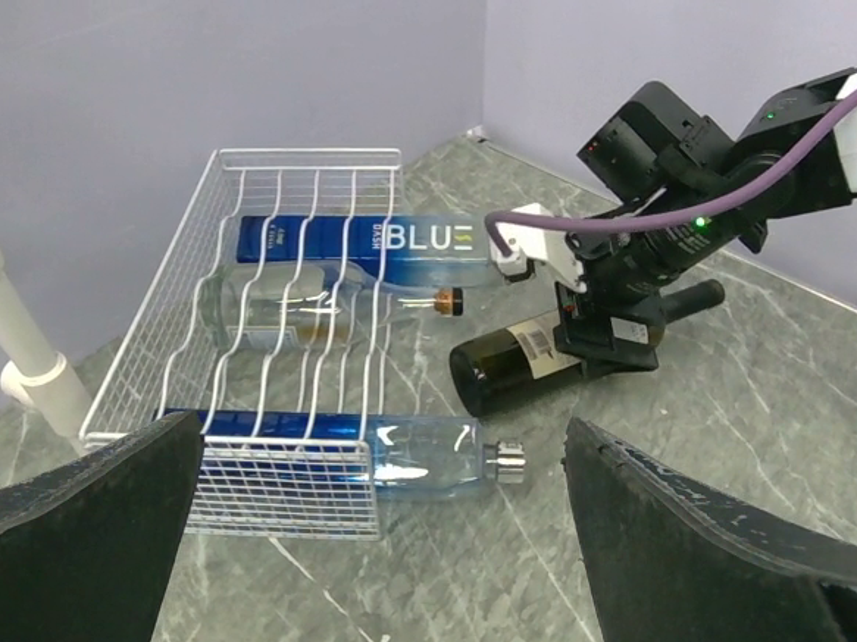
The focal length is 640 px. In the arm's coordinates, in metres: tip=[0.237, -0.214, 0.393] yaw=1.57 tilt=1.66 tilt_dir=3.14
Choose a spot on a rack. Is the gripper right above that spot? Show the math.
Rack: pixel (281, 485)
Spot straight below the gripper: below the image
Gap right in the image ≈ -0.101 m
Gap up in the image ≈ 0.167 m
Image right, in the arm's axes = (cos(yaw), sin(yaw)) = (cos(1.57), sin(1.57)) = (0.001, 1.000)
Image up, in the arm's axes = (-sin(yaw), cos(yaw)) = (-1.000, 0.001)
Move = gap right × image right + gap up × image up = -0.101 × (0.001, 1.000) + 0.167 × (-1.000, 0.001) = (-0.167, -0.101) m
Goal = tip + move = (0.237, -0.214) + (-0.167, -0.101) = (0.070, -0.315) m
Length of the move = √((-0.167)² + (-0.101)²) = 0.195 m
Lined up (within 0.02 m)? 0.195 ≥ 0.02, so no
